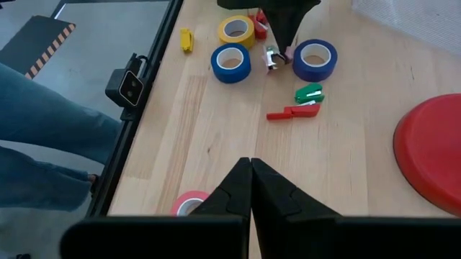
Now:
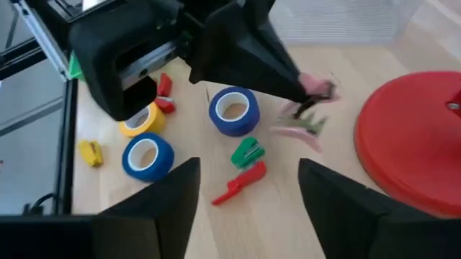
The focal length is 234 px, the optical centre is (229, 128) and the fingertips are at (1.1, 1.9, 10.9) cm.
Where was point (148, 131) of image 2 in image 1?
[241, 43]
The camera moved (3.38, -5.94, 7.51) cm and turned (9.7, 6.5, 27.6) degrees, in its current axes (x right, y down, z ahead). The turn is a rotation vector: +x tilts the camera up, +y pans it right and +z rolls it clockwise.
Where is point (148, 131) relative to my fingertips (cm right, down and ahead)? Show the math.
Match in image 1: (241, 43)
Lens distortion: small
With the camera's turn undone = (241, 43) rotated by (-9.7, -6.5, -27.6) degrees = (185, 94)
Disparity in x = 185 - 148 = 37 px
Pixels from centre = 185 - 229 = -44 px
Depth = (focal length · move right - pixels from centre · move ahead) / disparity = (234 · 3.38 - (-44) · 7.51) / 37 = (790.92 - (-330.44)) / 37 = 1121.36 / 37 = 30.3 cm
Right of the camera = (x - centre x) · depth / focal length = (148 - 229) · 30.3 / 234 = -10.5 cm
Down from the camera = (y - centre y) · depth / focal length = (131 - 128) · 30.3 / 234 = 0.4 cm
From the fingertips = (right, down, depth) - fingertips = (-10.5, 0.4, 30.3) - (1.1, 1.9, 10.9) = (-11.6, -1.5, 19.4) cm
Between the fingers? no
